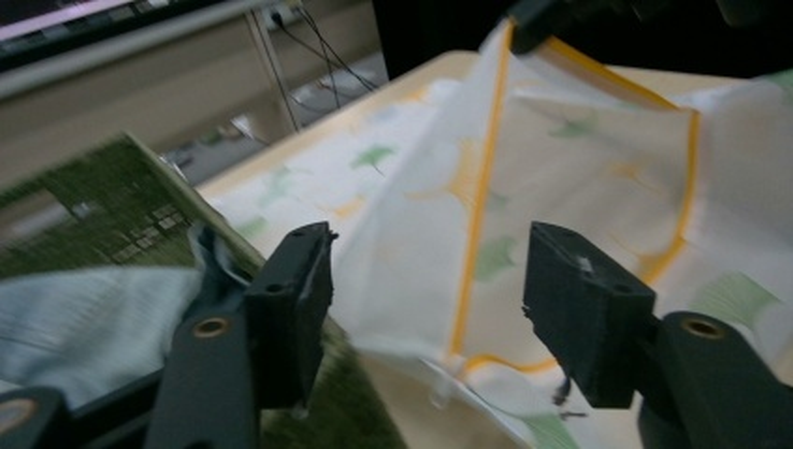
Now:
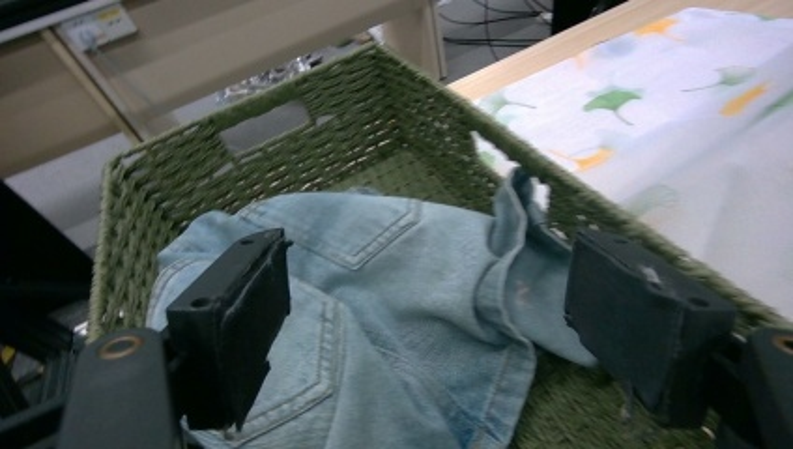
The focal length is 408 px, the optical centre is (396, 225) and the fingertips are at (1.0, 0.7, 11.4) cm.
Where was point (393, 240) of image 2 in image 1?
[101, 312]
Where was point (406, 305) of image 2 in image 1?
[112, 374]
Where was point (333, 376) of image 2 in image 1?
out of view
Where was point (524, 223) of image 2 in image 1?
[204, 272]
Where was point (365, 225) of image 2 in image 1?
[72, 303]
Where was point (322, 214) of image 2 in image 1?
[27, 300]
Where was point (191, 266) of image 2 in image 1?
out of view
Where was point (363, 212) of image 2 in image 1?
[70, 290]
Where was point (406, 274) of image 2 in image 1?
[114, 341]
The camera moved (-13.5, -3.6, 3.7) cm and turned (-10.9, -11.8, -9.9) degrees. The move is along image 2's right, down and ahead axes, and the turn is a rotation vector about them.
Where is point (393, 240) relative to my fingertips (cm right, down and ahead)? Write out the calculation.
In image 1: (101, 312)
Lens distortion: small
Without the rotation = (101, 312) rotated by (10.9, 11.8, 9.9) degrees = (213, 189)
Disparity in x = 213 - 393 = -180 px
Pixels from centre = 213 - 396 = -183 px
Depth = (focal length × move right - pixels from centre × move ahead) / disparity = (408 × (-13.5) - (-183) × 3.7) / (-180) = (-5508 - (-677.1)) / (-180) = -4830.9 / (-180) = 26.8 cm
Right of the camera = (x - centre x) × depth / focal length = (393 - 396) × 26.8 / 408 = -0.2 cm
Down from the camera = (y - centre y) × depth / focal length = (240 - 225) × 26.8 / 408 = 1.0 cm
Offset = (right, down, depth) - fingertips = (-0.2, 1.0, 26.8) - (1.0, 0.7, 11.4) = (-1.2, 0.3, 15.4) cm
Between the fingers? no
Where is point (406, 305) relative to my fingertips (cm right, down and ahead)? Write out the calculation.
In image 1: (112, 374)
Lens distortion: small
Without the rotation = (112, 374) rotated by (10.9, 11.8, 9.9) degrees = (218, 243)
Disparity in x = 218 - 406 = -188 px
Pixels from centre = 218 - 396 = -178 px
Depth = (focal length × move right - pixels from centre × move ahead) / disparity = (408 × (-13.5) - (-178) × 3.7) / (-188) = (-5508 - (-658.6)) / (-188) = -4849.4 / (-188) = 25.8 cm
Right of the camera = (x - centre x) × depth / focal length = (406 - 396) × 25.8 / 408 = 0.6 cm
Down from the camera = (y - centre y) × depth / focal length = (305 - 225) × 25.8 / 408 = 5.1 cm
Offset = (right, down, depth) - fingertips = (0.6, 5.1, 25.8) - (1.0, 0.7, 11.4) = (-0.4, 4.4, 14.4) cm
Between the fingers? no
